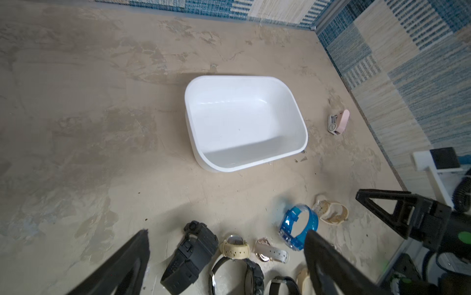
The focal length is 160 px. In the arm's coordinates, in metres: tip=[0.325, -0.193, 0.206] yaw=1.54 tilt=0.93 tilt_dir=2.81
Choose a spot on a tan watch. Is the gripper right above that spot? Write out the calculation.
Tan watch: pixel (234, 248)
Going straight down, the gripper lands at: (184, 226)
Offset right in the picture ≈ 0.069 m
Offset up in the picture ≈ -0.026 m
Picture right, in the arm's axes = (cos(yaw), sin(yaw)) = (cos(1.54), sin(1.54)) = (0.031, 1.000)
Picture up, in the arm's axes = (-sin(yaw), cos(yaw)) = (-1.000, 0.031)
Move = offset right × picture right + offset up × picture up = 0.069 × (0.031, 1.000) + (-0.026) × (-1.000, 0.031) = (0.028, 0.068) m
Target = tip + move = (0.325, -0.193) + (0.028, 0.068) = (0.353, -0.125) m
Distance to move = √(0.028² + 0.068²) = 0.074 m
Lined up (within 0.02 m)? 0.074 ≥ 0.02, so no
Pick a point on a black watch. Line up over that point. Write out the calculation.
Black watch: pixel (195, 251)
Going straight down, the gripper lands at: (184, 226)
Offset right in the picture ≈ 0.009 m
Offset up in the picture ≈ -0.024 m
Picture right, in the arm's axes = (cos(yaw), sin(yaw)) = (cos(1.54), sin(1.54)) = (0.031, 1.000)
Picture up, in the arm's axes = (-sin(yaw), cos(yaw)) = (-1.000, 0.031)
Move = offset right × picture right + offset up × picture up = 0.009 × (0.031, 1.000) + (-0.024) × (-1.000, 0.031) = (0.024, 0.008) m
Target = tip + move = (0.325, -0.193) + (0.024, 0.008) = (0.349, -0.185) m
Distance to move = √(0.024² + 0.008²) = 0.025 m
Lined up to begin with (within 0.02 m)? 0.025 ≥ 0.02, so no
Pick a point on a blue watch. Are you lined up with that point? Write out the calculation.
Blue watch: pixel (295, 242)
Going straight down, the gripper lands at: (184, 226)
Offset right in the picture ≈ 0.183 m
Offset up in the picture ≈ -0.024 m
Picture right, in the arm's axes = (cos(yaw), sin(yaw)) = (cos(1.54), sin(1.54)) = (0.031, 1.000)
Picture up, in the arm's axes = (-sin(yaw), cos(yaw)) = (-1.000, 0.031)
Move = offset right × picture right + offset up × picture up = 0.183 × (0.031, 1.000) + (-0.024) × (-1.000, 0.031) = (0.030, 0.182) m
Target = tip + move = (0.325, -0.193) + (0.030, 0.182) = (0.355, -0.011) m
Distance to move = √(0.030² + 0.182²) = 0.184 m
Lined up (within 0.02 m)? 0.184 ≥ 0.02, so no
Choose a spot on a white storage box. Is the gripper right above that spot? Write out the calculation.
White storage box: pixel (246, 125)
Going straight down, the gripper lands at: (184, 226)
Offset right in the picture ≈ 0.116 m
Offset up in the picture ≈ 0.187 m
Picture right, in the arm's axes = (cos(yaw), sin(yaw)) = (cos(1.54), sin(1.54)) = (0.031, 1.000)
Picture up, in the arm's axes = (-sin(yaw), cos(yaw)) = (-1.000, 0.031)
Move = offset right × picture right + offset up × picture up = 0.116 × (0.031, 1.000) + 0.187 × (-1.000, 0.031) = (-0.183, 0.122) m
Target = tip + move = (0.325, -0.193) + (-0.183, 0.122) = (0.142, -0.071) m
Distance to move = √((-0.183)² + 0.122²) = 0.220 m
Lined up (within 0.02 m)? 0.220 ≥ 0.02, so no
